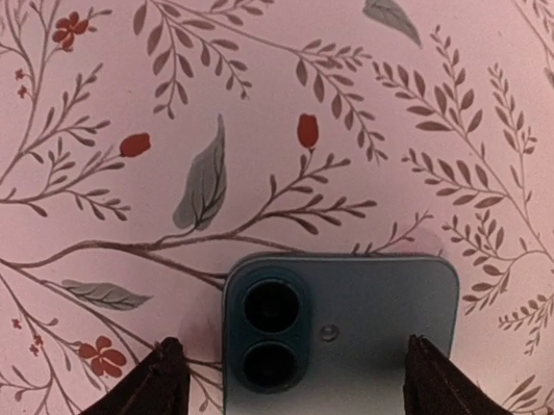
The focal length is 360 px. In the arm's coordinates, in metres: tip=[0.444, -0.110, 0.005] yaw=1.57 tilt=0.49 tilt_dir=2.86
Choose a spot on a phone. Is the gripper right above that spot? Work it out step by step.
Phone: at (318, 327)
Spot straight below the gripper: (294, 351)
Offset right in the image ≈ 0.007 m
Offset up in the image ≈ 0.007 m
Image right, in the arm's axes = (cos(yaw), sin(yaw)) = (cos(1.57), sin(1.57)) = (0.001, 1.000)
Image up, in the arm's axes = (-sin(yaw), cos(yaw)) = (-1.000, 0.001)
Move = offset right · image right + offset up · image up = 0.007 · (0.001, 1.000) + 0.007 · (-1.000, 0.001) = (-0.007, 0.007) m
New position = tip + move = (0.444, -0.110) + (-0.007, 0.007) = (0.437, -0.103) m
Distance to move = √((-0.007)² + 0.007²) = 0.010 m
Lined up (within 0.02 m)? 0.010 < 0.02, so yes
